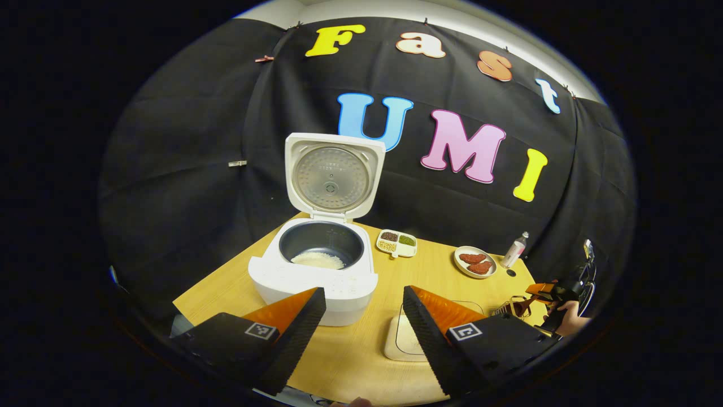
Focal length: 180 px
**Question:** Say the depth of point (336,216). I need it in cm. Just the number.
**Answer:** 49.3

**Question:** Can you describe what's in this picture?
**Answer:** A fisheye view shows a gripper over a wooden table with an open appliance, some food in dishes and a bottle, in front of a black curtain with colorful letters on it.

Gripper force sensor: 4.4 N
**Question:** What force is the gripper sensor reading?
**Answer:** 4.4 N

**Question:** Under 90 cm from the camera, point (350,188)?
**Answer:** Yep

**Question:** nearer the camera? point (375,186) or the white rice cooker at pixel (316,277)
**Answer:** white rice cooker at pixel (316,277)

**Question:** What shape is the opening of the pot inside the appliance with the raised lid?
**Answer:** The pot's opening is round.

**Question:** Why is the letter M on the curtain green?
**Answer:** The letter M is actually pink, not green.

